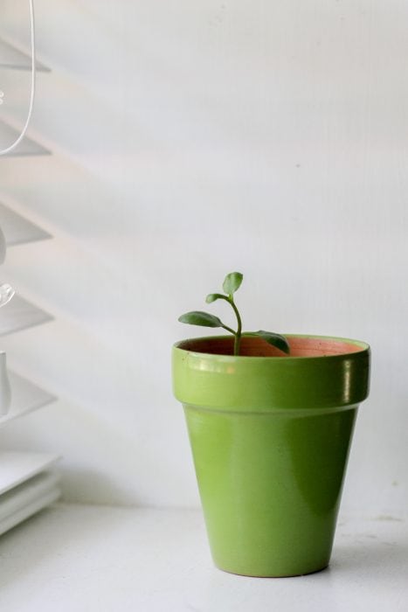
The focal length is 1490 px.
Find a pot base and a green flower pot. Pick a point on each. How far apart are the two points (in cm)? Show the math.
Pot base: at (273, 573), depth ≈ 75.3 cm
Green flower pot: at (270, 444), depth ≈ 73.8 cm
Difference across the image ≈ 6.7 cm
Depth difference = 75.3 − 73.8 = 1.5 cm
Distance = √(difference across the image² + depth difference²) = √(6.7² + 1.5²) = 6.9 cm
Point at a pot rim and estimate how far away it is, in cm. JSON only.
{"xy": [286, 358], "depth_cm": 72.4}
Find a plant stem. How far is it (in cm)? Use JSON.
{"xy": [238, 327], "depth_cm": 76.5}
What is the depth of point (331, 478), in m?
0.75
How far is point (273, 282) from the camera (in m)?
0.84
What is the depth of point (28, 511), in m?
0.83
